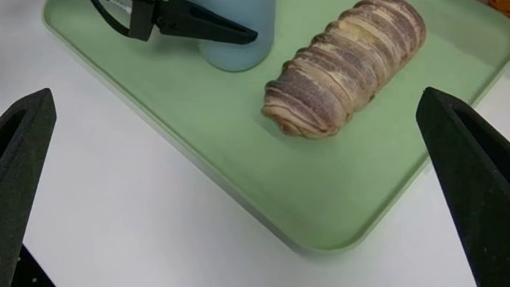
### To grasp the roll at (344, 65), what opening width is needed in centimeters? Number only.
7

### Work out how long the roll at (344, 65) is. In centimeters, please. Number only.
15

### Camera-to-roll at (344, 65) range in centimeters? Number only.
36

